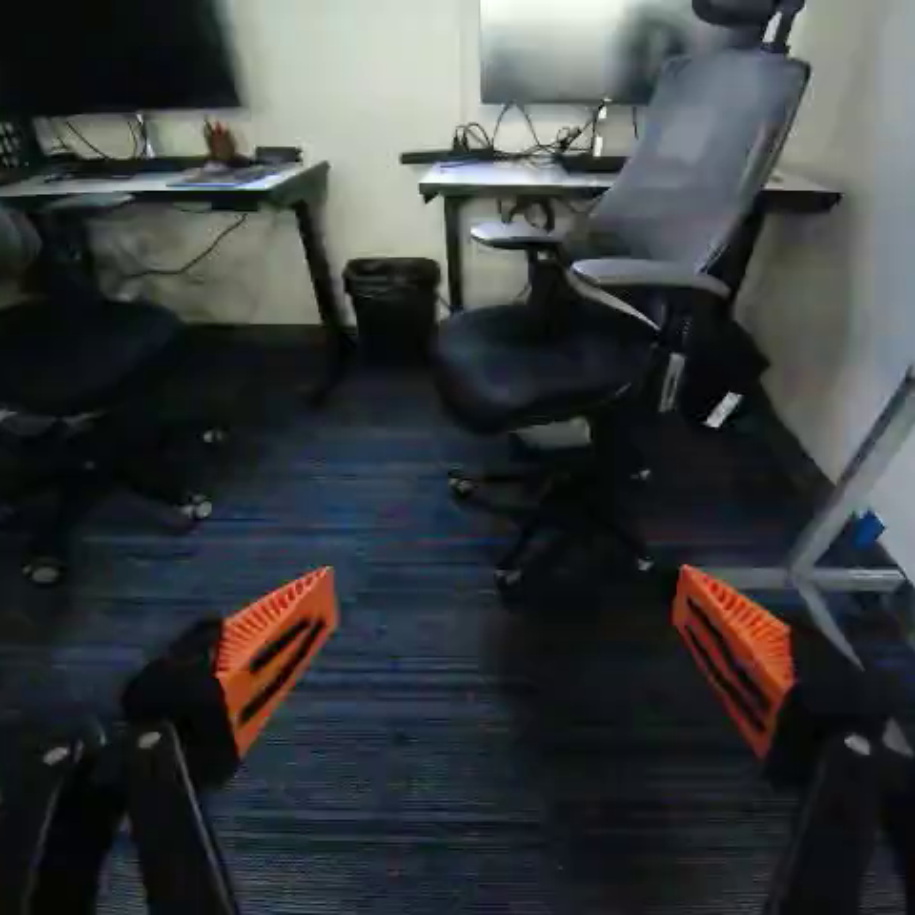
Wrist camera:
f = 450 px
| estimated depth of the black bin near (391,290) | 1816 mm |
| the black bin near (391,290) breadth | 329 mm |
